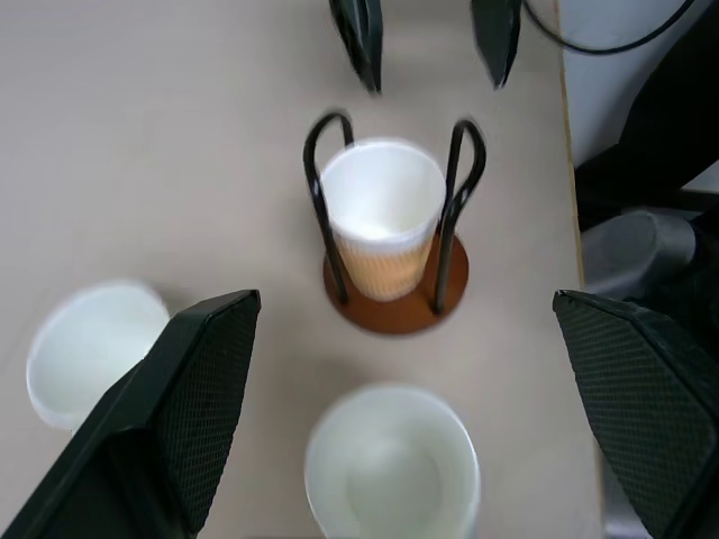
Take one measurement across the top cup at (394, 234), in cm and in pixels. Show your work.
Physical span ~ 10.3 cm
Edges: (373, 140), (407, 293)
Apparent span = sqrt((407 - 373)**2 + (293 - 140)**2) = 157 px
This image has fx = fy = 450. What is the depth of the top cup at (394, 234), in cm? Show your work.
Depth = focal length * physical span / apparent span = 450 * 10.3 / 157 = 29.5 cm
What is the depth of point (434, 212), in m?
0.23
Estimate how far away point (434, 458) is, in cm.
24.6
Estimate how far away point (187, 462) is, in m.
0.07
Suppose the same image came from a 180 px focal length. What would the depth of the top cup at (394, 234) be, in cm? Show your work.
Depth = focal length * physical span / apparent span = 180 * 10.3 / 157 = 11.8 cm
